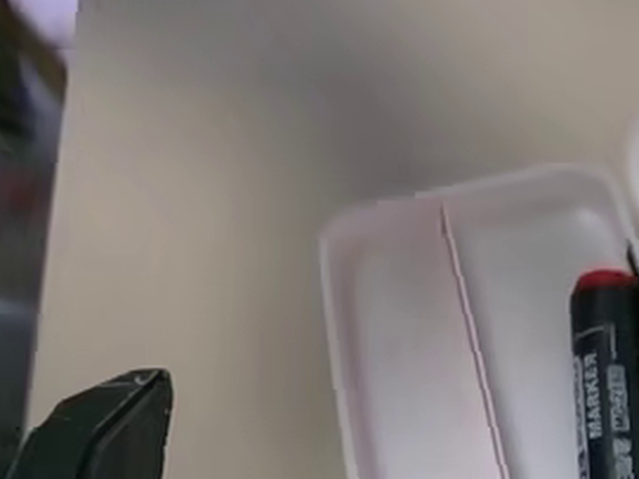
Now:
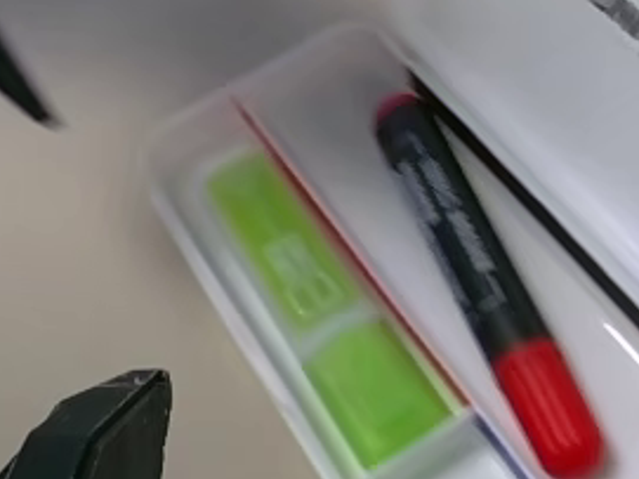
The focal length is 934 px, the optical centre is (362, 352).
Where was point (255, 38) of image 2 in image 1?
[490, 139]
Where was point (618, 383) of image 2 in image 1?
out of view
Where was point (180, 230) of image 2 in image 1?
[340, 331]
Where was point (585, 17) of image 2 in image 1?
out of view
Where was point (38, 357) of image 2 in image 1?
hidden
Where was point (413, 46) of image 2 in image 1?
out of view
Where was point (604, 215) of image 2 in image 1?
out of view
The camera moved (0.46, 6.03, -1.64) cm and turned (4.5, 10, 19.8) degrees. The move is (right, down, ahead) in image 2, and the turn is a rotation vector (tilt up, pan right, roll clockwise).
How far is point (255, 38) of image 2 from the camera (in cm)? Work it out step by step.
In image 1: (490, 139)
Lens distortion: small
With the camera's turn undone = (490, 139) rotated by (-4.5, -10, -19.8) degrees = (263, 212)
Disparity in y = 212 - 38 = 174 px
Pixels from centre = 212 - 352 = -140 px
Depth = (focal length × move down - pixels from centre × move ahead) / disparity = (934 × 6.03 - (-140) × (-1.64)) / 174 = (5632.02 - 229.6) / 174 = 5402.42 / 174 = 31.0 cm
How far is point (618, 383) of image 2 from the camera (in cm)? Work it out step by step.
In image 1: out of view, so can't triangulate
Estimated depth ≈ 22.2 cm
